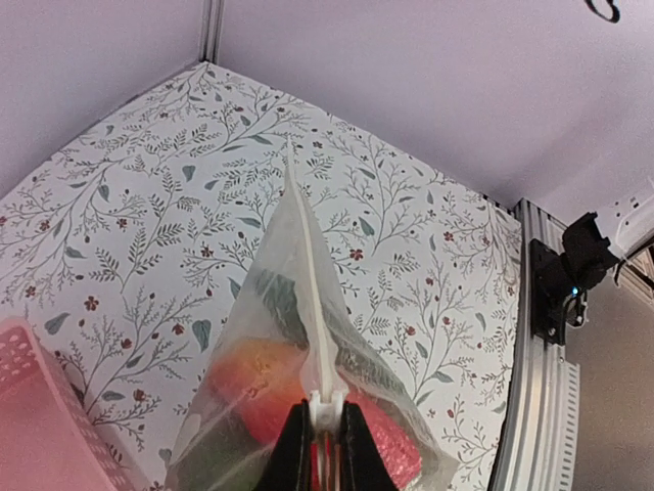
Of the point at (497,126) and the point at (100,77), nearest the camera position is the point at (100,77).
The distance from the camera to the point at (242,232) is 16.1 in.
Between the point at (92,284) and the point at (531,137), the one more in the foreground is the point at (92,284).
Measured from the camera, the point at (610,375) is 16.7 in away.
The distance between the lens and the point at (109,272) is 13.0 in.
